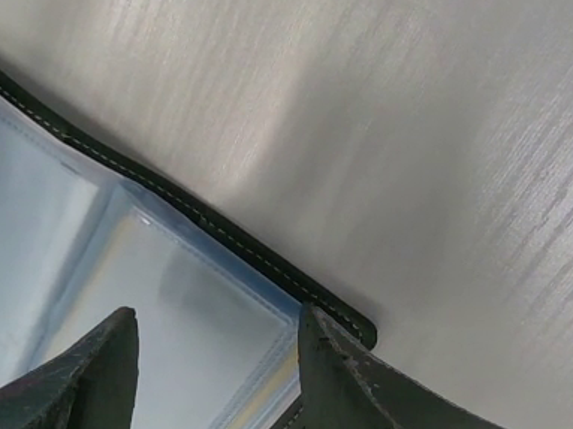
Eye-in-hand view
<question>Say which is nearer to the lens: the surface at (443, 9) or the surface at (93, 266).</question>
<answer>Closer: the surface at (443, 9)</answer>
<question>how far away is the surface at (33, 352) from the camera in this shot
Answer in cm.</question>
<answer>About 18.3 centimeters from the camera.</answer>
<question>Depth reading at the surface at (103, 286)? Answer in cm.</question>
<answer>About 16.7 centimeters.</answer>
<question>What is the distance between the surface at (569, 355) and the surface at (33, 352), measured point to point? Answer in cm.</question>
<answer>About 15.5 centimeters, straight-line.</answer>
